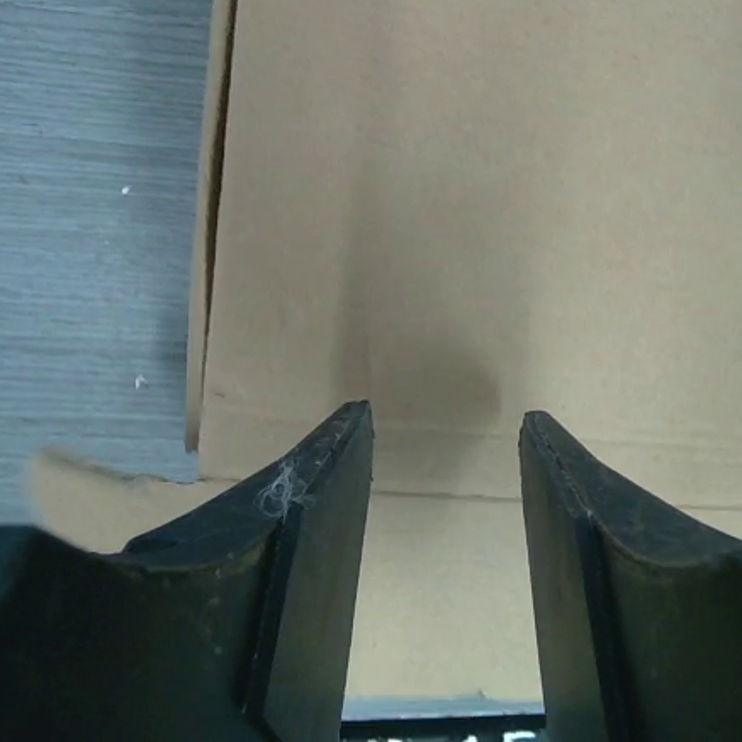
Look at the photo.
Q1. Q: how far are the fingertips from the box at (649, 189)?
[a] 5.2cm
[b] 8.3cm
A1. b

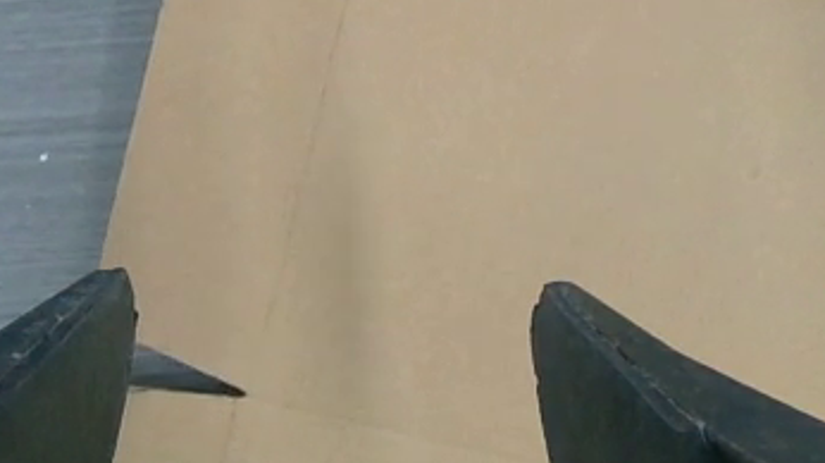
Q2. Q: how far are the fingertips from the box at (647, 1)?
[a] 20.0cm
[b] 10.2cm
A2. a

